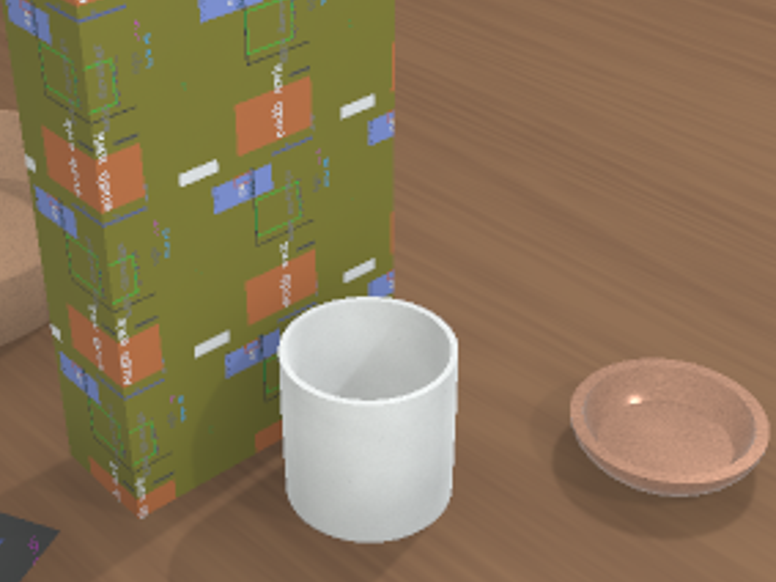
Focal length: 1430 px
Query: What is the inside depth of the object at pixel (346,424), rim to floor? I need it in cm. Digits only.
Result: 5
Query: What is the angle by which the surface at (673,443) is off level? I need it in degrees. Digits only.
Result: 0
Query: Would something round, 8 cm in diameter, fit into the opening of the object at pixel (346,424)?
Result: No
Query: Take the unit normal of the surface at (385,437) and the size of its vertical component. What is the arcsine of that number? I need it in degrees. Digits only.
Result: 0
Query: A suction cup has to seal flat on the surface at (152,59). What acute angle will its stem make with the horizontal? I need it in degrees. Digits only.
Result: 0
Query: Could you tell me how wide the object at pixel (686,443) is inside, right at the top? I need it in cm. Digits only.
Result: 5
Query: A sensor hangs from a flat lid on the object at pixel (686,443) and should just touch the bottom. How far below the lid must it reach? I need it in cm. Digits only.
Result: 1
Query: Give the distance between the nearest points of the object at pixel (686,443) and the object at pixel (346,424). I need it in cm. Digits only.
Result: 4
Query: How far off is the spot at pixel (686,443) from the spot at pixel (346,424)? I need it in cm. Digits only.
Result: 13
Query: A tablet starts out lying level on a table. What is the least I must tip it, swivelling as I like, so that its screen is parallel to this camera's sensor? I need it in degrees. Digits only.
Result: 55
